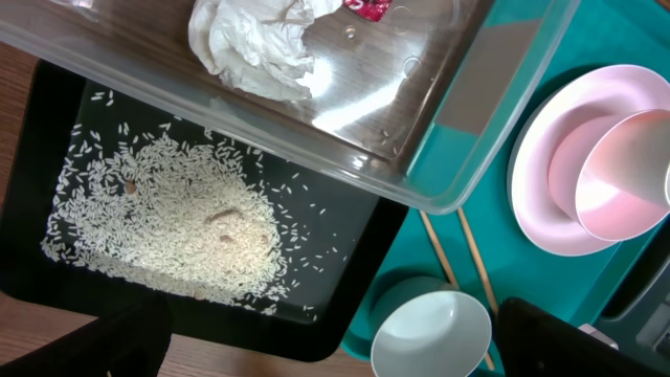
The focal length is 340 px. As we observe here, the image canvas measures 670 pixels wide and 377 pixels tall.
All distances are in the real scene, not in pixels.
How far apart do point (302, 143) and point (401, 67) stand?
0.119m

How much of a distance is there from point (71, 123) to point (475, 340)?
0.399 m

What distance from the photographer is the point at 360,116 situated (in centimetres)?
28.7

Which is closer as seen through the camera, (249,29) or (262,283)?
(249,29)

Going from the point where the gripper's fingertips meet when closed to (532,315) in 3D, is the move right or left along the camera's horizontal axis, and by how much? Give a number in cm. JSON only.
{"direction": "right", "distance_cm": 4.8}

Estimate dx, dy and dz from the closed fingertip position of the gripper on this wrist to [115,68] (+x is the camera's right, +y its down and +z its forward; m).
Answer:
(-0.112, -0.096, 0.078)

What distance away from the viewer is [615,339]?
37.2 cm

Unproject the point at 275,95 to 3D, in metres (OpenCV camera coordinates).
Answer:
(-0.042, -0.065, 0.237)

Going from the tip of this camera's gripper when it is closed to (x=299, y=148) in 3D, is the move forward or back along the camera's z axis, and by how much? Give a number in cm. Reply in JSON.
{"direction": "forward", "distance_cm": 10.8}

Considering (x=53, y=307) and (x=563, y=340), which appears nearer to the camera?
(x=563, y=340)

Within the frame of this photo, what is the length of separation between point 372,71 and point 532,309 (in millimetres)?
234

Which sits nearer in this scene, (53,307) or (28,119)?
(28,119)

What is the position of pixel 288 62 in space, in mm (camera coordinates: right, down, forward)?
(-32, -84, 223)

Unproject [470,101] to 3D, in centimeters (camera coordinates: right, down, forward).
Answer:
(9.7, -6.4, 24.5)

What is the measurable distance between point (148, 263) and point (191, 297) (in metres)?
0.049

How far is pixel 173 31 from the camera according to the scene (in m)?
0.244

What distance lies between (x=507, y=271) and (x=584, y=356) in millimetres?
337

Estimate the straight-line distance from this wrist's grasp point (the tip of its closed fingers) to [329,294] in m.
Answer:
0.249

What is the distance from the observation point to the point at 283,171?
0.288 m

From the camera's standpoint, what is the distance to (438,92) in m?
0.288

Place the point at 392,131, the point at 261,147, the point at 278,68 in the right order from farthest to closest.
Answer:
the point at 392,131 > the point at 278,68 > the point at 261,147

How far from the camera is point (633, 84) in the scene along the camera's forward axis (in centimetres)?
30.6

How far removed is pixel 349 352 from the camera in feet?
1.118

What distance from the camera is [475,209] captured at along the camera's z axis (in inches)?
13.16

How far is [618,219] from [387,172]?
0.242 m

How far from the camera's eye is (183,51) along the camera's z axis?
248 millimetres

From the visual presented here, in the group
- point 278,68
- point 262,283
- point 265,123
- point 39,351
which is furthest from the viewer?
point 262,283
